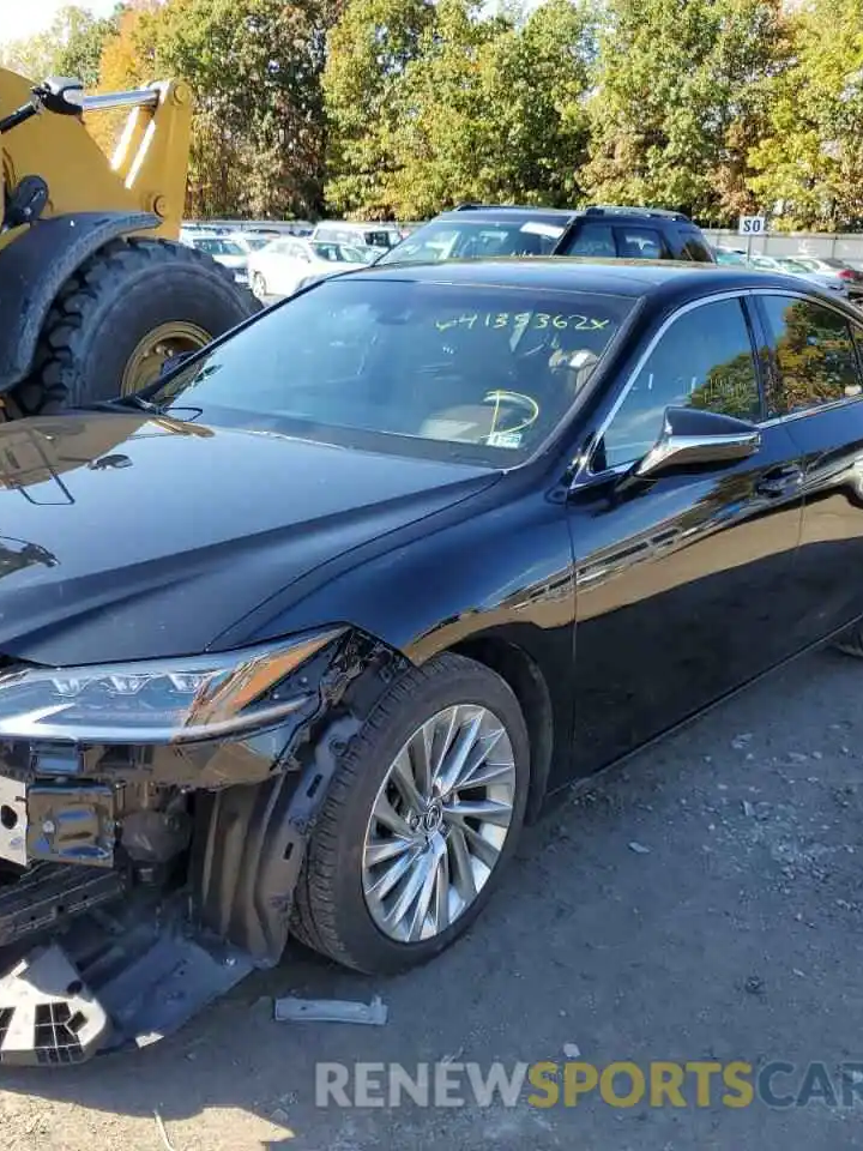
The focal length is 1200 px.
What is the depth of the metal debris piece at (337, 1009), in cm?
289.8
